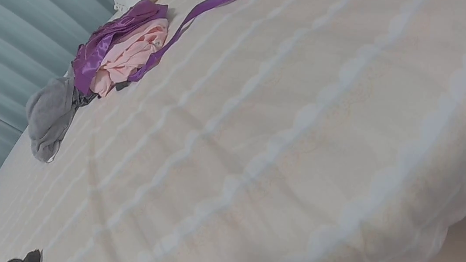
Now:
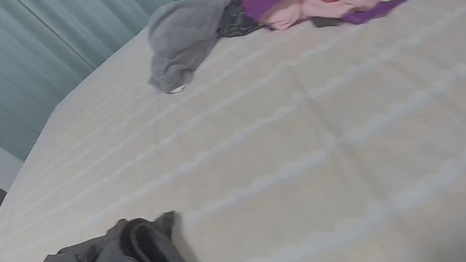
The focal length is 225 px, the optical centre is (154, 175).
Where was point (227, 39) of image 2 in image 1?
[80, 108]
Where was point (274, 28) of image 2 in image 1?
[100, 96]
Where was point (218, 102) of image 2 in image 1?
[63, 168]
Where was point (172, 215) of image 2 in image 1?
[37, 252]
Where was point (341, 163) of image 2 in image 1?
[94, 203]
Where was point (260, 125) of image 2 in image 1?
[73, 184]
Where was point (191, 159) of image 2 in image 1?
[48, 214]
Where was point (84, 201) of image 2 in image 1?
[8, 254]
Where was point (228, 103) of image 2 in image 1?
[66, 168]
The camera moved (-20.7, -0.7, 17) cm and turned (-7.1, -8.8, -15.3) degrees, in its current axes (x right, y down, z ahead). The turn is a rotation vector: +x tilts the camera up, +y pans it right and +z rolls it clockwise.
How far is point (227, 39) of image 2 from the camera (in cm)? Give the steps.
Same point in image 1: (80, 108)
Lens distortion: too large to triangulate
Depth by eye ≈ 42.9 cm
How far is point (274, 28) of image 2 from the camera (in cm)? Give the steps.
Same point in image 1: (100, 96)
Lens distortion: too large to triangulate
Depth by eye ≈ 33.4 cm
